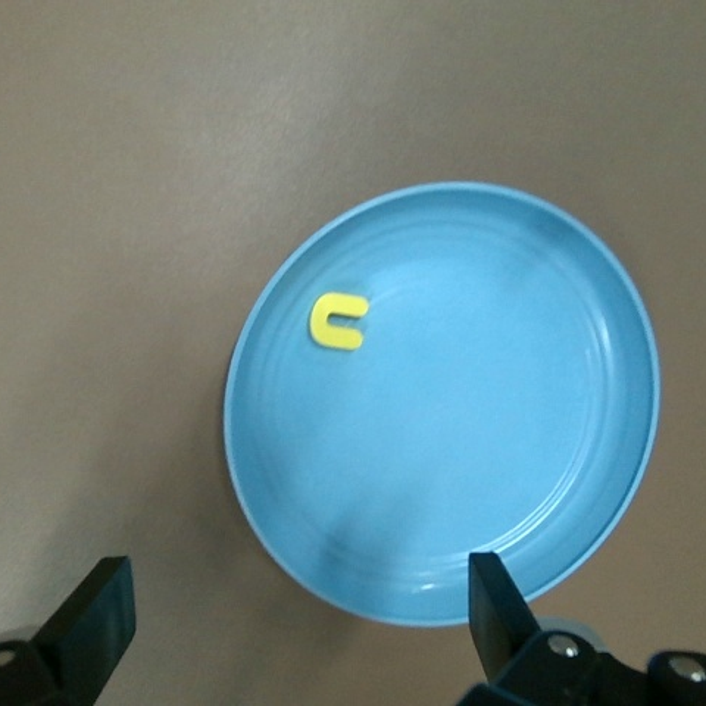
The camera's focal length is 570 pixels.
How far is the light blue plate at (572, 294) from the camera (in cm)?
25.3
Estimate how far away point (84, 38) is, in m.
0.226
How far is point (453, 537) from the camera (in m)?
0.274
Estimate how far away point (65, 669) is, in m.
0.112
